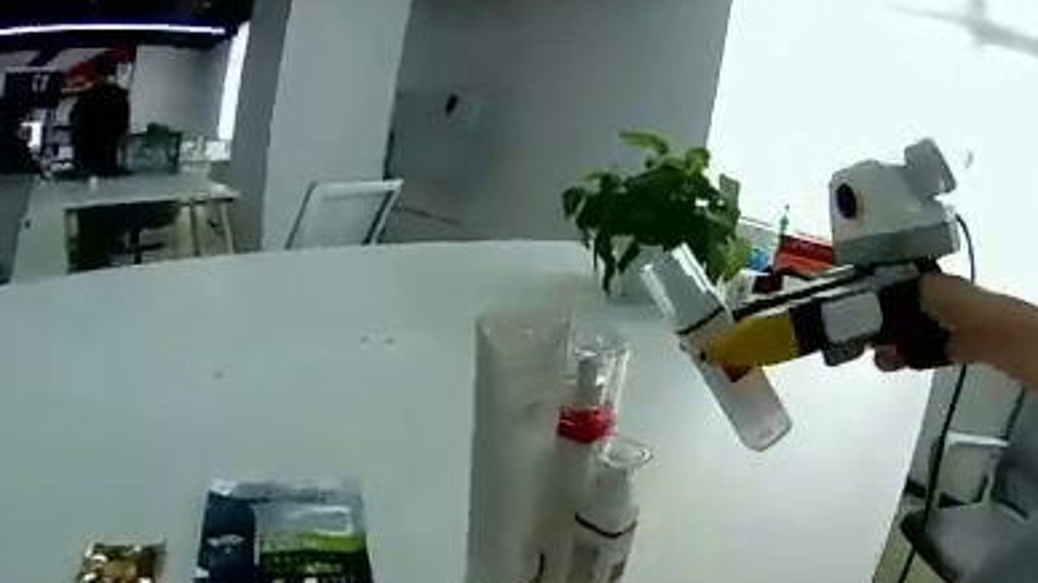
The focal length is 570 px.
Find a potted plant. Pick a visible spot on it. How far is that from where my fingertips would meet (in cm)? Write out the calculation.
Where the fingertips would meet: pixel (574, 577), depth: about 12.4 cm
Potted plant: pixel (662, 207), depth: about 103.1 cm
Ahead = object depth - fingertip depth = 103.1 - 12.4 = 90.7 cm
Right of the fingertips: about 14.6 cm
Down from the fingertips: about -33.7 cm
Total distance = sqrt(ahead^2 + right^2 + down^2) = sqrt(90.7^2 + 14.6^2 + (-33.7)^2) = 97.9 cm
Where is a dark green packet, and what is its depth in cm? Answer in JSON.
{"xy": [282, 562], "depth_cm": 29.9}
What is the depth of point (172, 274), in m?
0.803
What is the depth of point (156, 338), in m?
0.555
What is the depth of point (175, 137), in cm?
284.9
